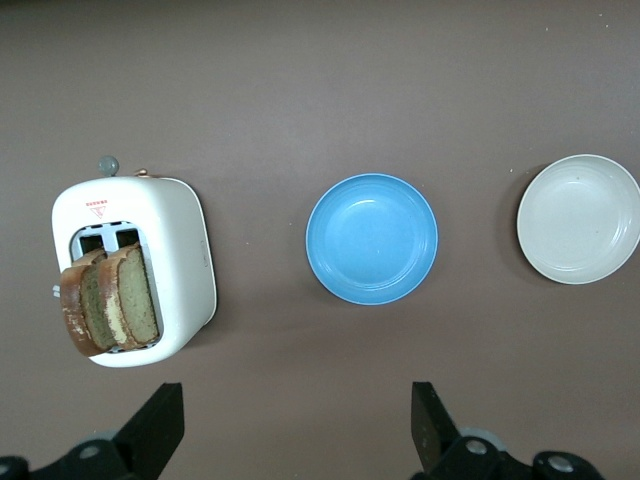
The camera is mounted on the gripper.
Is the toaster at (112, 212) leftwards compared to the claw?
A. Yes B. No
A

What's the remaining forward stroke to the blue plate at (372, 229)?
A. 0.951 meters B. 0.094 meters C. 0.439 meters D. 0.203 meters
C

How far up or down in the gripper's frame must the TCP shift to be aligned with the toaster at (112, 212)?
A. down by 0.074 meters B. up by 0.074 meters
B

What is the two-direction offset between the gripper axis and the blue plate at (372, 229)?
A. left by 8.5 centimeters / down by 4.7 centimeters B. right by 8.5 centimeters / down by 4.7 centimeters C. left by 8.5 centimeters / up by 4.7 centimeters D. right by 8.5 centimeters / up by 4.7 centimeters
D

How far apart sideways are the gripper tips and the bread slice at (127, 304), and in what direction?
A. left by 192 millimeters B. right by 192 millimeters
A

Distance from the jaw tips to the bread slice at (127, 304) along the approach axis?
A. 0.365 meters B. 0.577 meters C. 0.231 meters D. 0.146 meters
C

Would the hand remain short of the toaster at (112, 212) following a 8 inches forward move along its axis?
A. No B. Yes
B

